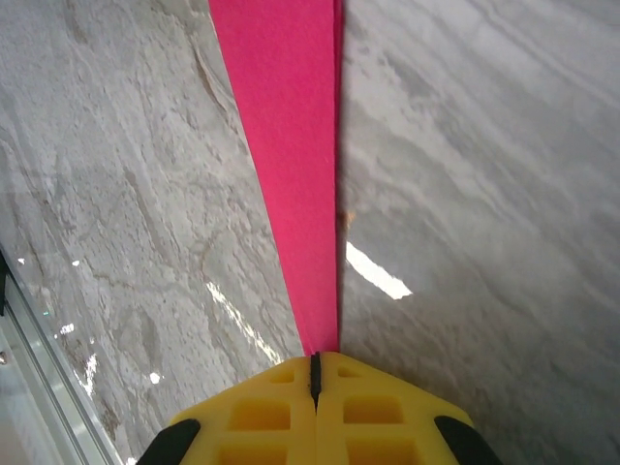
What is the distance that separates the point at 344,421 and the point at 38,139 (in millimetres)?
223

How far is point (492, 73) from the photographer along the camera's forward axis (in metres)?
0.066

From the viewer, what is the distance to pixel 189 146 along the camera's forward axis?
0.398ft

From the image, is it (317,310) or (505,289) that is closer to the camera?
(505,289)

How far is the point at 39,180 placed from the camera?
0.209m

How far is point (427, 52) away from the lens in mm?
72

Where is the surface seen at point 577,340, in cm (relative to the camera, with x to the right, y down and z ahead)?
(4.4, 1.8, 6.2)

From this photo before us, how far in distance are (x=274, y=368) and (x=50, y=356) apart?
0.712ft

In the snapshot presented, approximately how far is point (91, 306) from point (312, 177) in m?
0.150

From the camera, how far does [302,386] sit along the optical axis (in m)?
0.075

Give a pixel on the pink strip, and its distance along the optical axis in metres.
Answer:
(292,145), 0.094 metres

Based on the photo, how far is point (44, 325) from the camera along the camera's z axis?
0.232 meters

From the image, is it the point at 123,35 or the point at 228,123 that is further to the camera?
the point at 123,35

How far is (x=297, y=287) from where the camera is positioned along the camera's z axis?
3.83 inches

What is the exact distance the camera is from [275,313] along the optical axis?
0.105 meters

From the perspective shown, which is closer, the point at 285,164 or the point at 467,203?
the point at 467,203

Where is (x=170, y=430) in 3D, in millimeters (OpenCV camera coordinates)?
(-23, 32, 61)

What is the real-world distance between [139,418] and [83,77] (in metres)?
0.151
